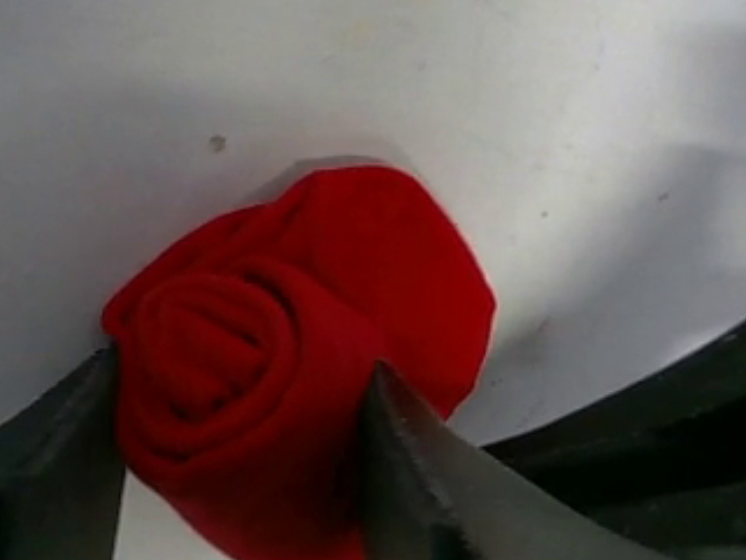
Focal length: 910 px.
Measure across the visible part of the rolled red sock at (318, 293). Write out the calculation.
Real span ≈ 6.8 cm
Opposite edges: (192, 527), (387, 167)
Span in pixels = sqrt((387 - 192)^2 + (527 - 167)^2) = 409 px
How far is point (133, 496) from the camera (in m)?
0.169
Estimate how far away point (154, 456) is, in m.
0.134
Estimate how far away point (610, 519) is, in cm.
16.1
